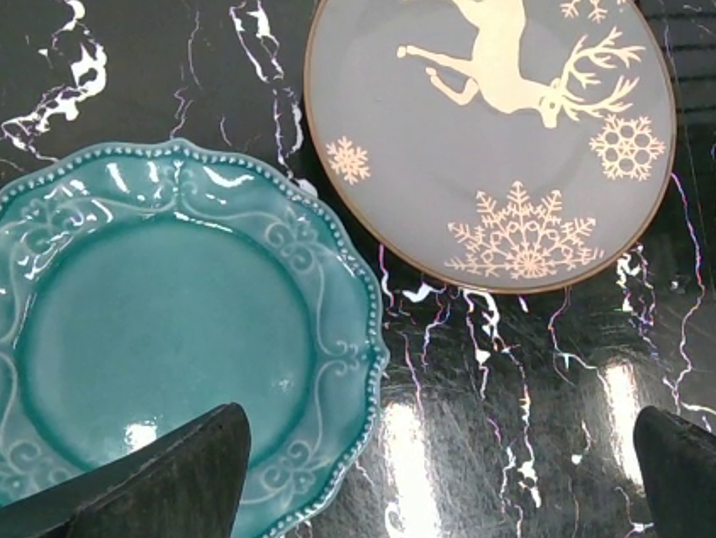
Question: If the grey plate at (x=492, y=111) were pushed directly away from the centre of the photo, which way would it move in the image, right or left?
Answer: right

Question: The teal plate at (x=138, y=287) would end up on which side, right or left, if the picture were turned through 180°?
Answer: right

